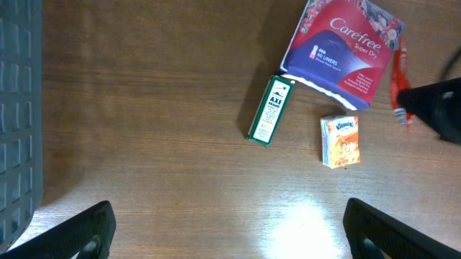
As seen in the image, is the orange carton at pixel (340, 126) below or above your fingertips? above
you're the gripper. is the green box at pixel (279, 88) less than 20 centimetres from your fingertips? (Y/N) N
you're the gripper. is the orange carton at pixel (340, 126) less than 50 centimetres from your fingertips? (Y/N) Y
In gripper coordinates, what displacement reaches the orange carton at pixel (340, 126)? right: 15.8 centimetres, down: 7.2 centimetres, forward: 23.5 centimetres
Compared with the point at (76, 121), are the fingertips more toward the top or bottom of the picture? bottom
